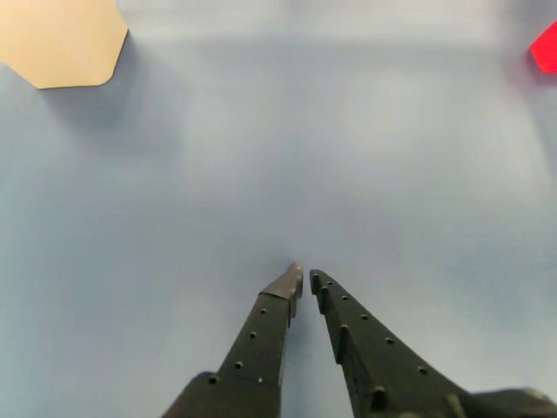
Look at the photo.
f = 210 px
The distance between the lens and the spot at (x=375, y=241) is 134 millimeters.
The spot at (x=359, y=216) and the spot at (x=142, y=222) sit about 146 millimeters from each other.
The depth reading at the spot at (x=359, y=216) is 139 millimeters.
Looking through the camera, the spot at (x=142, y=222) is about 147 millimeters away.
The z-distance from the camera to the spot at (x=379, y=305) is 124 millimeters.
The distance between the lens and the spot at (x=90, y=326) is 130 millimeters.
